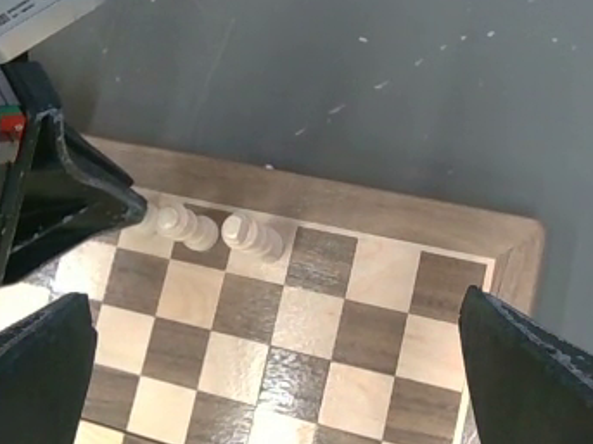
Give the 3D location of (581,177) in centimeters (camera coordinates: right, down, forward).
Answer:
(14.2, -2.2, 33.6)

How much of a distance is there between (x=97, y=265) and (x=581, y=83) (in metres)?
0.266

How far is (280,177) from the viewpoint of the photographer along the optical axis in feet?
1.124

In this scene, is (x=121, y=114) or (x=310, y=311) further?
(x=121, y=114)

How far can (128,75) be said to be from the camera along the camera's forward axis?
398mm

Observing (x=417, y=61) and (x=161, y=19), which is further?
(x=161, y=19)

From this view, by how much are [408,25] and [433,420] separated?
0.677ft

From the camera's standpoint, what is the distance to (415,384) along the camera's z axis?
311 millimetres

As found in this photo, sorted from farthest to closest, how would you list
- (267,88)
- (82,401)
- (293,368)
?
1. (267,88)
2. (293,368)
3. (82,401)

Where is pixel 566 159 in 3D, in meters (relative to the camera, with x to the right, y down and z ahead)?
(0.135, -0.031, 0.339)

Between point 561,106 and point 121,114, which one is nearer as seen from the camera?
point 561,106

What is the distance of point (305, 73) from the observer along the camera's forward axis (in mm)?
375

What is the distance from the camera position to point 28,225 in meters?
0.270

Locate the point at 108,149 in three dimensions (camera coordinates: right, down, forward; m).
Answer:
(-0.102, -0.039, 0.366)

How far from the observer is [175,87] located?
1.280 feet

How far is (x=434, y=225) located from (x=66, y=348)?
224 mm

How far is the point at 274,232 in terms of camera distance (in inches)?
13.06

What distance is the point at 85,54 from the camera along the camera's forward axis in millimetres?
407

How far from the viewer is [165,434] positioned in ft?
1.088

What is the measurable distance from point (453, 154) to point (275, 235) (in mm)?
102

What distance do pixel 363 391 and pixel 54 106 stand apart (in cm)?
18.8

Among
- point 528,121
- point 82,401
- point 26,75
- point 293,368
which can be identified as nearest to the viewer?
point 82,401

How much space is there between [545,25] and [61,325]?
12.25 inches
